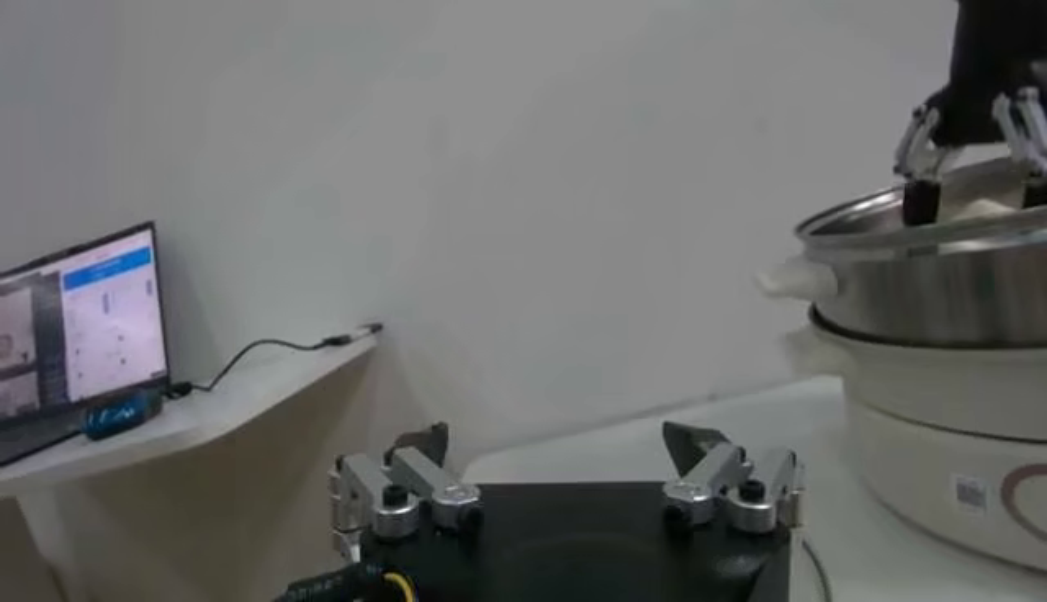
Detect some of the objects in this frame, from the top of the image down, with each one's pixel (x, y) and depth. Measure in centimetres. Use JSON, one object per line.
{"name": "metal steamer pot", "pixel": [975, 277], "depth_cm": 28.4}
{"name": "laptop", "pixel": [82, 326], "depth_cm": 77.5}
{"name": "white electric cooker", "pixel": [934, 336], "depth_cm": 31.2}
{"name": "black cable", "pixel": [177, 390], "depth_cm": 66.7}

